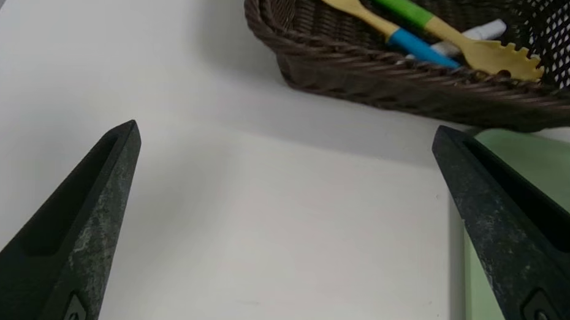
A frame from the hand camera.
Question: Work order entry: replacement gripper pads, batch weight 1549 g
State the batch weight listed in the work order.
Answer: The listed batch weight is 1549 g.

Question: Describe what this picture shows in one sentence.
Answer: A dark brown woven basket holding colorful-handled wooden utensils sits on a white surface, with a pale green object at the right and two dark gripper fingers at the edges.

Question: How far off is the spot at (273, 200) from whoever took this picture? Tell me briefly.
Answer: About 30.3 cm.

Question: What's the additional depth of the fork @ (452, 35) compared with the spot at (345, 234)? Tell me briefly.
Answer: The fork @ (452, 35) is farther by 5.4 cm.

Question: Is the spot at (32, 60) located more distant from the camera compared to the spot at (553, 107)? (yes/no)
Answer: yes

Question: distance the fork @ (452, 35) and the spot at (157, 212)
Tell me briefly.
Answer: About 29.2 cm, straight-line.

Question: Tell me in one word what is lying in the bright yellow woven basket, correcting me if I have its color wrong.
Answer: Brown

